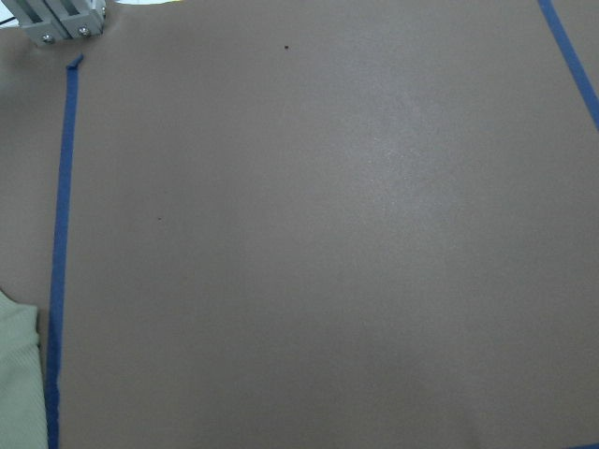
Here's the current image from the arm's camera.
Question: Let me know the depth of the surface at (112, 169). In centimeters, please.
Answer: That's 33.3 cm.

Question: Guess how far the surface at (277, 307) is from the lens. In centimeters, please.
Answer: Close to 28.1 cm.

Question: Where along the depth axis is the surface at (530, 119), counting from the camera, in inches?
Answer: Somewhere near 12.4 in.

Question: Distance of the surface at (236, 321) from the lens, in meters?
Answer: Depth: 0.280 m.

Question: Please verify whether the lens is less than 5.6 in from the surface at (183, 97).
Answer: No.

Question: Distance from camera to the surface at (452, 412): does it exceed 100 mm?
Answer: Yes.

